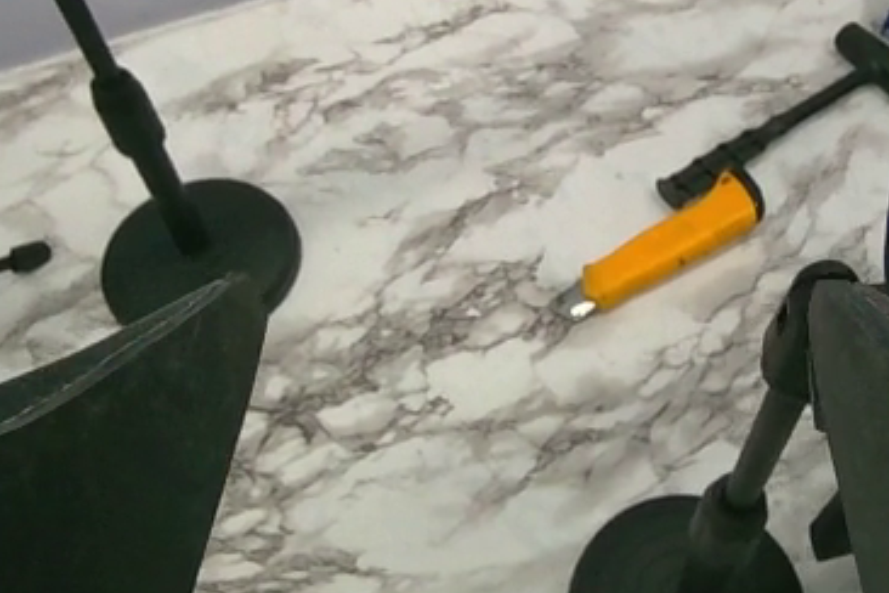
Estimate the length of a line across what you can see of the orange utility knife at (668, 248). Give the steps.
True size: about 13.5 cm
Endpoints: (569, 318), (756, 188)
Size in the image = sqrt((756 - 569)^2 + (318 - 188)^2) = 228 px
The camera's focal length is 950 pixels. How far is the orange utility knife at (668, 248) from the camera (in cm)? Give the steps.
Distance from the camera = focal length * true size / size in the image = 950 * 13.5 / 228 = 56.2 cm
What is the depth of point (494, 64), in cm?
65.6
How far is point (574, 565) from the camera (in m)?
0.451
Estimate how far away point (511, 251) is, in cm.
56.2
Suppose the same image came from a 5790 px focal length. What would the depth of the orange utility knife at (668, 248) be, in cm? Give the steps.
Distance from the camera = focal length * true size / size in the image = 5790 * 13.5 / 228 = 342.8 cm
